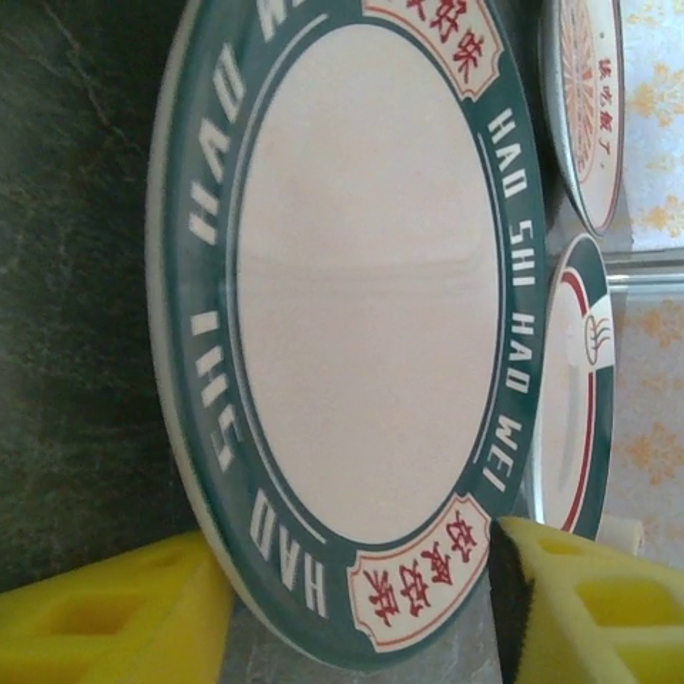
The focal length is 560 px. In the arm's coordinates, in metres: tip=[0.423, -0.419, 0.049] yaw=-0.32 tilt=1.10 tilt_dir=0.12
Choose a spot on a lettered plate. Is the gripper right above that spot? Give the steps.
Lettered plate: at (348, 281)
Going straight down, the gripper lands at: (280, 530)
Gap right in the image ≈ 0.032 m
Gap up in the image ≈ 0.046 m
Image right, in the arm's axes = (cos(yaw), sin(yaw)) = (cos(-0.32), sin(-0.32)) = (0.949, -0.315)
Image up, in the arm's axes = (-sin(yaw), cos(yaw)) = (0.315, 0.949)
Move = gap right × image right + gap up × image up = 0.032 × (0.949, -0.315) + 0.046 × (0.315, 0.949) = (0.045, 0.034) m
New position = tip + move = (0.423, -0.419) + (0.045, 0.034) = (0.468, -0.385) m
Distance to move = √(0.045² + 0.034²) = 0.056 m
Lined up (within 0.02 m)? 0.056 ≥ 0.02, so no
